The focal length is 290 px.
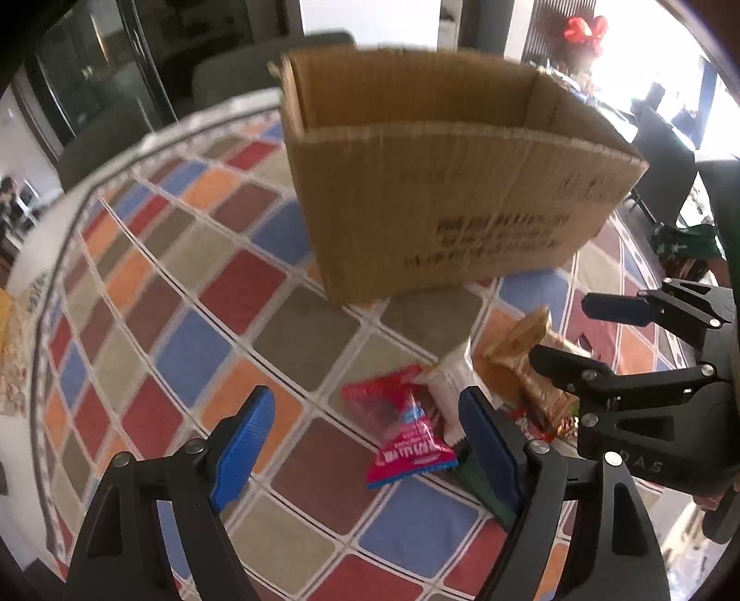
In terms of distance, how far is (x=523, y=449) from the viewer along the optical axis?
6.9 centimetres

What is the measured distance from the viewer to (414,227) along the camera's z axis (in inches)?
5.56

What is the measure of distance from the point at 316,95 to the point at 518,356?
254mm

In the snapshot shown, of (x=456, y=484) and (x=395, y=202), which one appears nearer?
(x=395, y=202)

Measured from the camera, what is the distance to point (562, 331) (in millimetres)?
211

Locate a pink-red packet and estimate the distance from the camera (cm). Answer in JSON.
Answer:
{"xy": [407, 435], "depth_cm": 15.5}

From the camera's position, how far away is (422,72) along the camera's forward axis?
166 millimetres

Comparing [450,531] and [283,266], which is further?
[283,266]

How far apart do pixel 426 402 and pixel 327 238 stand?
11.7 centimetres

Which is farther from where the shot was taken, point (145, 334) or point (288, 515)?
point (145, 334)

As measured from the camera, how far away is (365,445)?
0.596ft

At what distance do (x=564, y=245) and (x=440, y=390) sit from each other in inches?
6.15

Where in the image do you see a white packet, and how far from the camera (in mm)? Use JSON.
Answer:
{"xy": [451, 389], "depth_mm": 165}

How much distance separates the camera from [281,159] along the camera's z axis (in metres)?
0.306

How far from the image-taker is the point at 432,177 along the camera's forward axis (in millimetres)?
111

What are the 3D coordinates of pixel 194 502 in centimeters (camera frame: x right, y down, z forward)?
(-4.2, 4.6, 4.9)

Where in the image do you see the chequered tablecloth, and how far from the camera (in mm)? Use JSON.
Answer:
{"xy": [185, 286], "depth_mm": 235}

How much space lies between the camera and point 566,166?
10.6cm

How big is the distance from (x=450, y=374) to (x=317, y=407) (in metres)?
0.095

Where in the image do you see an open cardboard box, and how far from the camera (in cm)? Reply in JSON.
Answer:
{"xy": [444, 193], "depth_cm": 12.1}

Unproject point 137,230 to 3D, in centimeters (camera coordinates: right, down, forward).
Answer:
(-30.4, -11.1, 27.4)
